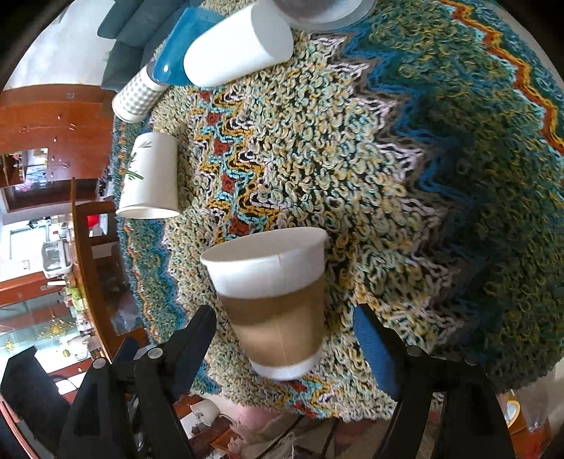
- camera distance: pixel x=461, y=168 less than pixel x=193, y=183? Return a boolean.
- true
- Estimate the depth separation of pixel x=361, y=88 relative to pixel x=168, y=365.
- Roughly 1.7 inches.
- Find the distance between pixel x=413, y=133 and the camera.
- 4.0 inches or so.
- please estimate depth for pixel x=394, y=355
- 2.8 inches, roughly.
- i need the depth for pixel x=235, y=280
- It's roughly 3.8 inches from the lens.
